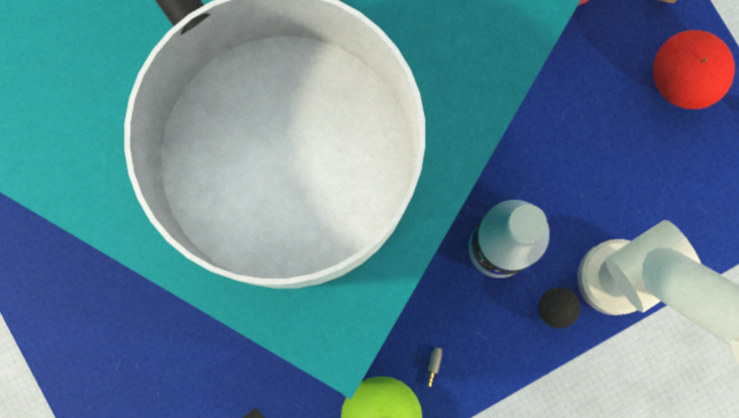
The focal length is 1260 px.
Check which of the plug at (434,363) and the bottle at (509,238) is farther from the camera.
plug
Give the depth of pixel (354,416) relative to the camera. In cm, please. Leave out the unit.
115.4
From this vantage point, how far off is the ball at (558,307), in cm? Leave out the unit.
118.8
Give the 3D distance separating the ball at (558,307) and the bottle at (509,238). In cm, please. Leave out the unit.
17.8
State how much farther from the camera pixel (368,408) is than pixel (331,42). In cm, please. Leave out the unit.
34.7
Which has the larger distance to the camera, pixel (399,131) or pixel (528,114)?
pixel (528,114)
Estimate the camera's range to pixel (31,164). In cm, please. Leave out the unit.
80.3
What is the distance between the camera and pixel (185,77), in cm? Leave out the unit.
78.9
